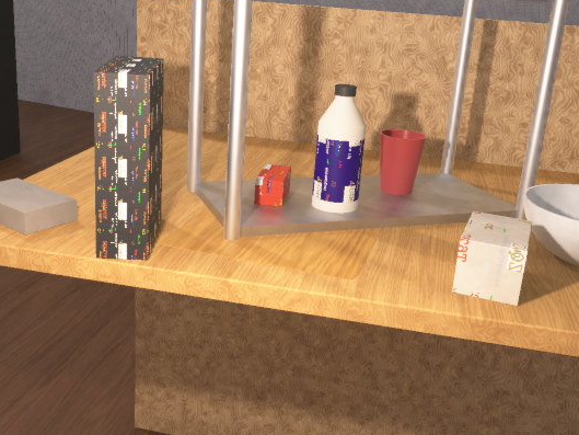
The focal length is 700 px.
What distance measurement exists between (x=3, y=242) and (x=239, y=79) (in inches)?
13.70

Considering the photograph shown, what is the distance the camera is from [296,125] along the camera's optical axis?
147.1 centimetres

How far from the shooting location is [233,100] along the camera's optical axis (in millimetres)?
852

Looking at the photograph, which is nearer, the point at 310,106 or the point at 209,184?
the point at 209,184

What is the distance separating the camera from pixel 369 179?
3.897 feet

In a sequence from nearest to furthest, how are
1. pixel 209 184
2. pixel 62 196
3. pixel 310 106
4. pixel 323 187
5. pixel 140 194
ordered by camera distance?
pixel 140 194, pixel 62 196, pixel 323 187, pixel 209 184, pixel 310 106

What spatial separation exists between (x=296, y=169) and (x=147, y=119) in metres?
0.524

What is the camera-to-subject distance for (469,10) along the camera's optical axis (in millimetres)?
1166

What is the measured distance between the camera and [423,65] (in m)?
1.384

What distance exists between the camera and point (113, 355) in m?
2.111

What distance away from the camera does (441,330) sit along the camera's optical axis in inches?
30.13

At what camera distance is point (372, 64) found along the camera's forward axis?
1.402 m

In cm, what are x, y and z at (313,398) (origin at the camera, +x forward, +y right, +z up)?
(166.5, 5.6, -42.5)

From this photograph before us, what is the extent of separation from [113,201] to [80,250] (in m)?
0.087

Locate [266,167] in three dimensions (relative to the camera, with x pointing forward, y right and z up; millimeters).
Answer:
(1067, -35, 77)

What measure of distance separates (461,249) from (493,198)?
1.213ft

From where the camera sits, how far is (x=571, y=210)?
1.012 meters

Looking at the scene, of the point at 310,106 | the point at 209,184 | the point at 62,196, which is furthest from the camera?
the point at 310,106

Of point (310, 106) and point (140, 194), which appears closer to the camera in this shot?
point (140, 194)

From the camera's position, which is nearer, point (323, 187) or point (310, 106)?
point (323, 187)

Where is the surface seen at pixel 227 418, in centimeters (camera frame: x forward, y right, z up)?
(173.0, -15.3, -49.0)

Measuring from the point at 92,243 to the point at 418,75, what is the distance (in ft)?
2.589

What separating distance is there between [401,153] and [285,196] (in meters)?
0.194
